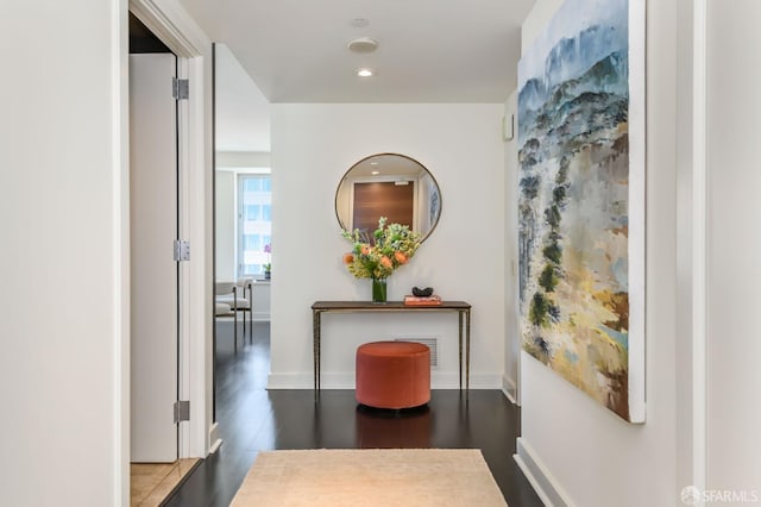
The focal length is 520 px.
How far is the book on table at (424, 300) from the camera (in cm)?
428.5
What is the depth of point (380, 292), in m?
4.328
